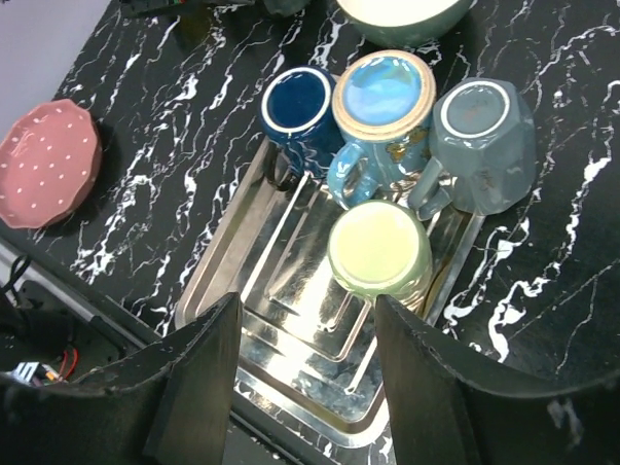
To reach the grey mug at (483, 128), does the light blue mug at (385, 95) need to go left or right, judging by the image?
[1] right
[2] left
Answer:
[1] right
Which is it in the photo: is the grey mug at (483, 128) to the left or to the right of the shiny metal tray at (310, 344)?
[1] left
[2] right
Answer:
[2] right
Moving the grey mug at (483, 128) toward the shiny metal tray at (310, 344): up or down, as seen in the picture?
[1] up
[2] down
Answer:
[2] down
